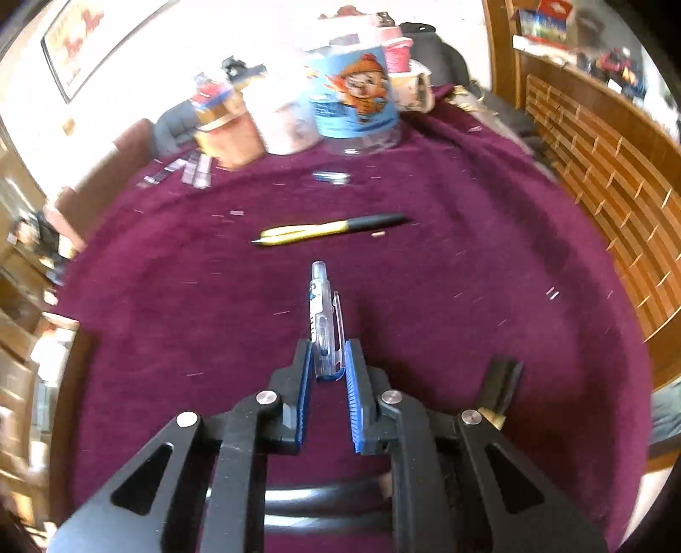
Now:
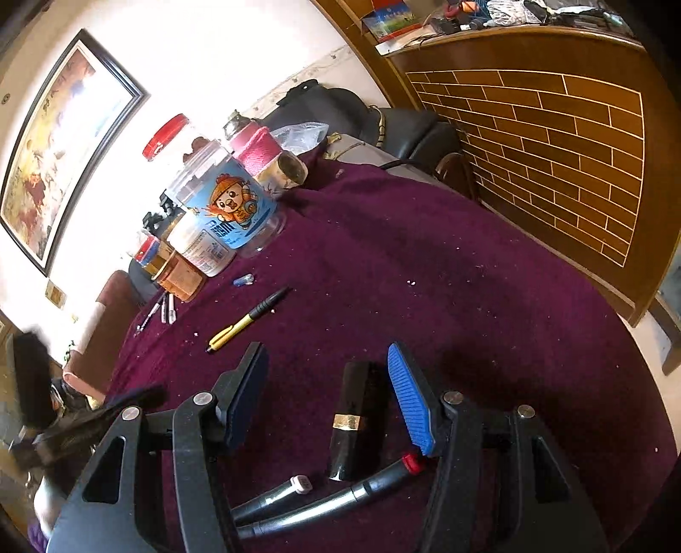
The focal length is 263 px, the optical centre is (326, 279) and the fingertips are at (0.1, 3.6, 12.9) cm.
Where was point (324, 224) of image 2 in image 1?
[459, 171]
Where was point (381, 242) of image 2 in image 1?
[527, 231]
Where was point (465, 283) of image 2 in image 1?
[604, 331]
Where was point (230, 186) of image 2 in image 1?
[370, 71]
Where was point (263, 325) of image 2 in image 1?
[358, 243]
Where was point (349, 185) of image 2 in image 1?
[493, 149]
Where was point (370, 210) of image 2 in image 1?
[523, 189]
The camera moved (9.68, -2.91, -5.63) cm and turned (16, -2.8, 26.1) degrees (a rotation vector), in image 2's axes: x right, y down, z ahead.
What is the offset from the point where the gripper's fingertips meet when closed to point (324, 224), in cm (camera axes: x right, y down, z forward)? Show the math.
Same point in image 1: (459, 171)
Lens distortion: too large to triangulate
Depth by eye ≈ 28.9 cm
Right of the camera = (x − centre x) × depth / focal length = (324 − 326) × 28.9 / 263 = -0.2 cm
Down from the camera = (y − centre y) × depth / focal length = (224 − 279) × 28.9 / 263 = -6.0 cm
From the fingertips = (right, down, depth) − fingertips = (-0.2, -6.0, 28.9) − (0.1, 3.6, 12.9) = (-0.3, -9.6, 16.0) cm
If I closed now, would that point be between the fingertips? no
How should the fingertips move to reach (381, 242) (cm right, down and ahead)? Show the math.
Same point in image 1: (527, 231)
Lens distortion: too large to triangulate
Depth by eye ≈ 21.5 cm
Right of the camera = (x − centre x) × depth / focal length = (381 − 326) × 21.5 / 263 = 4.5 cm
Down from the camera = (y − centre y) × depth / focal length = (242 − 279) × 21.5 / 263 = -3.0 cm
From the fingertips = (right, down, depth) − fingertips = (4.5, -3.0, 21.5) − (0.1, 3.6, 12.9) = (4.4, -6.6, 8.6) cm
If I closed now, would that point be between the fingertips? no
